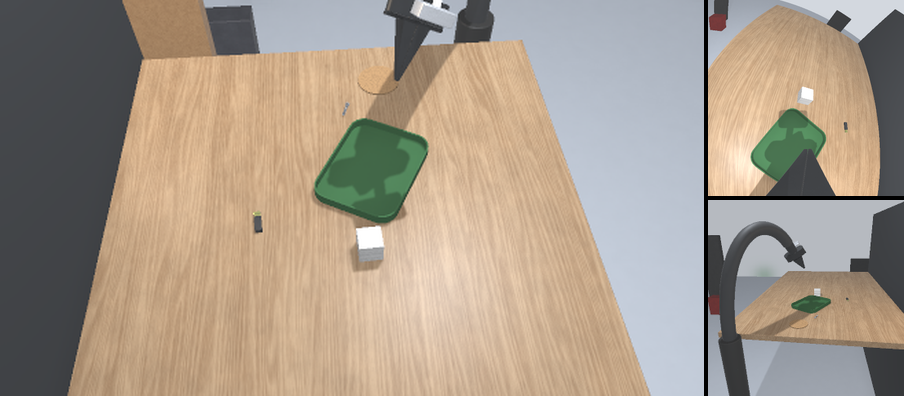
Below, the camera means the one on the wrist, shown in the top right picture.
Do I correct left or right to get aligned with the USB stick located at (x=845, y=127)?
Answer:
Going by the photo, right.
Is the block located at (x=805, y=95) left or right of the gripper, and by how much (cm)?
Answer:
Around 2.5 cm left.
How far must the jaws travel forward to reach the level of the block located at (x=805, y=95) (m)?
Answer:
The block located at (x=805, y=95): 0.264 m.
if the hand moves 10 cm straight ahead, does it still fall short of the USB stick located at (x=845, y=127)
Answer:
Yes
